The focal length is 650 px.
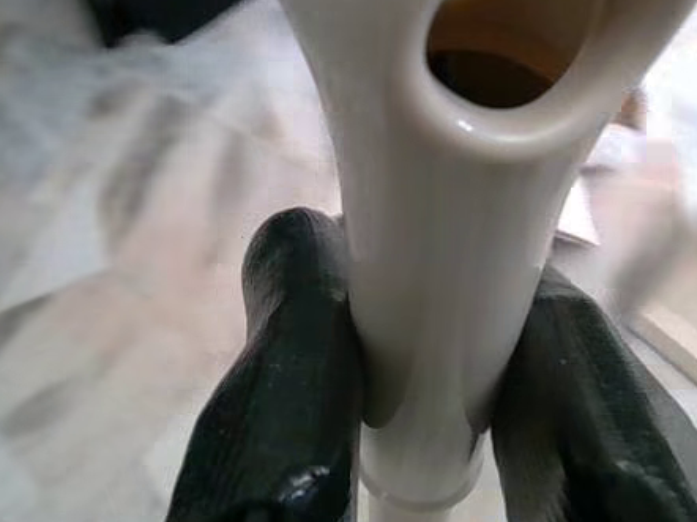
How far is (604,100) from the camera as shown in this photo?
5.8 cm

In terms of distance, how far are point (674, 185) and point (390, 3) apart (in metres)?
0.815

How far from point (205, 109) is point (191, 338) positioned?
382 millimetres

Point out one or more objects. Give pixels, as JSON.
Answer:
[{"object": "broom handle", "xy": [473, 145]}]

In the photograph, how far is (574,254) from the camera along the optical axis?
781 millimetres

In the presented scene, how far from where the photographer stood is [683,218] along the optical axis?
2.468ft

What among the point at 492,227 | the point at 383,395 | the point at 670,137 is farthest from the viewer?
the point at 670,137

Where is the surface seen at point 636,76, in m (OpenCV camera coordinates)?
(0.028, -0.018, 0.060)

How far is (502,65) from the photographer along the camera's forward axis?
0.204ft

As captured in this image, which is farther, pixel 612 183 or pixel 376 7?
pixel 612 183

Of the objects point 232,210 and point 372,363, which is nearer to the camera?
point 372,363

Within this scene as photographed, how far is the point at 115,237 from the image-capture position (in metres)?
1.030

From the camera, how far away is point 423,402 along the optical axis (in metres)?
0.080

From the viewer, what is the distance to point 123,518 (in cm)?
87.3

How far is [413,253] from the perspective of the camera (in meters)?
0.062

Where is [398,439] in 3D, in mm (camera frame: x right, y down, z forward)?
(7, 24, 89)

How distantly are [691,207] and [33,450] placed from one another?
3.131 ft
